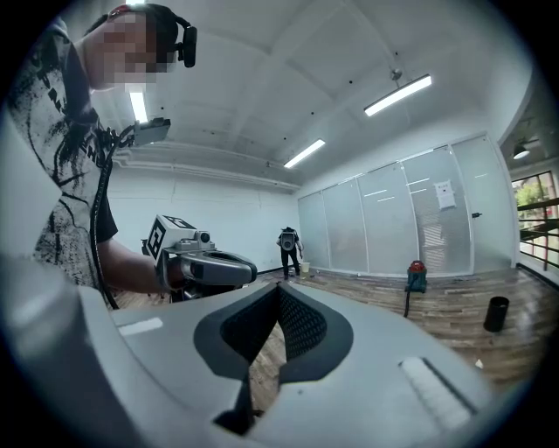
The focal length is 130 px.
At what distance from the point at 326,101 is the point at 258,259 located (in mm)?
4394

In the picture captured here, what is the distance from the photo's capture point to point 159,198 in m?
2.580

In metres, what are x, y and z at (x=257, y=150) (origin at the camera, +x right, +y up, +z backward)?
(-0.705, 2.149, -3.786)

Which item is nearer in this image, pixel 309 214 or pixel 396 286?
pixel 396 286

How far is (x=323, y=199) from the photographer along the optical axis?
3.803m

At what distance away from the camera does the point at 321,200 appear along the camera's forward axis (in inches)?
151.74

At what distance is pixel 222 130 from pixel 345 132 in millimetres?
3279

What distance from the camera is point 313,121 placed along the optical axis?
278.5 centimetres

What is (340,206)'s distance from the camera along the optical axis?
3.340 meters

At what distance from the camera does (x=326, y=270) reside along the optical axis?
11.995 feet

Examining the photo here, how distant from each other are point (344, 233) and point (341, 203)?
78.8 centimetres

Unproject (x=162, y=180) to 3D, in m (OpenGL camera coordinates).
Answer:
(-3.016, 0.997, -2.648)

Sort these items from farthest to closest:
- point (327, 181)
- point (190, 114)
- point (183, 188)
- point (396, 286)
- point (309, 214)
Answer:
point (309, 214) → point (327, 181) → point (183, 188) → point (190, 114) → point (396, 286)

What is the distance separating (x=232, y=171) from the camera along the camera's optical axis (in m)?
3.597

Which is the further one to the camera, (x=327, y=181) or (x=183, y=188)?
(x=327, y=181)

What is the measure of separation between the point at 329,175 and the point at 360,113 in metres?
1.824

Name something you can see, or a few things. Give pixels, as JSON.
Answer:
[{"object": "vacuum cleaner", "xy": [415, 276]}]

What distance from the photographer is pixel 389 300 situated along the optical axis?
142.4 centimetres
